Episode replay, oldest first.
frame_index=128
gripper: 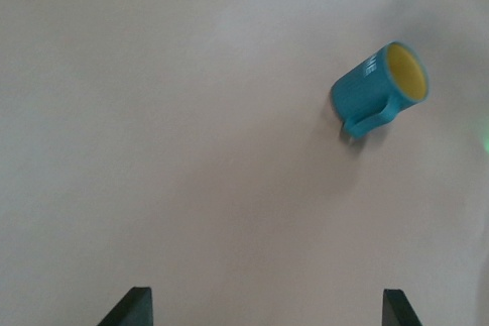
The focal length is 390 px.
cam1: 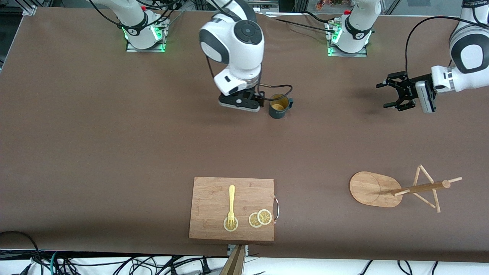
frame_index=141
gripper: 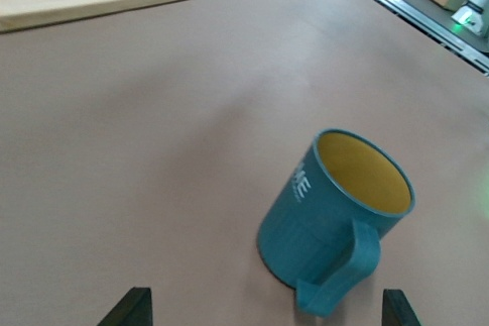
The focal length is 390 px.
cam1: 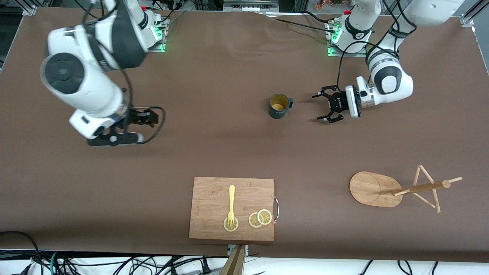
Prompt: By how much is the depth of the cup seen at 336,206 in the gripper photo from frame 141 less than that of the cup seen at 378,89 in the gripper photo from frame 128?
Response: 8.5 inches

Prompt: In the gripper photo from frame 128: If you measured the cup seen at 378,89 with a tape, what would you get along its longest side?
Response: 4.8 inches

